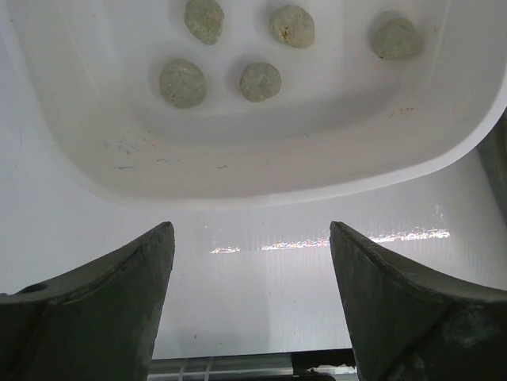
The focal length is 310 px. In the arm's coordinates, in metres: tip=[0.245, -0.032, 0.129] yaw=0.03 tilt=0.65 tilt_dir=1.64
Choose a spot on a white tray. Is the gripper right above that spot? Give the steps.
White tray: pixel (356, 122)
Going straight down, the gripper lands at: (253, 209)
Offset right in the image ≈ 0.080 m
Offset up in the image ≈ 0.050 m
Image right, in the arm's axes = (cos(yaw), sin(yaw)) = (cos(0.03), sin(0.03)) = (1.000, 0.030)
Image up, in the arm's axes = (-sin(yaw), cos(yaw)) = (-0.030, 1.000)
Move = offset right × image right + offset up × image up = 0.080 × (1.000, 0.030) + 0.050 × (-0.030, 1.000) = (0.079, 0.052) m
Target = tip + move = (0.245, -0.032) + (0.079, 0.052) = (0.324, 0.020) m
Distance to move = √(0.079² + 0.052²) = 0.095 m
Lined up (within 0.02 m)? 0.095 ≥ 0.02, so no
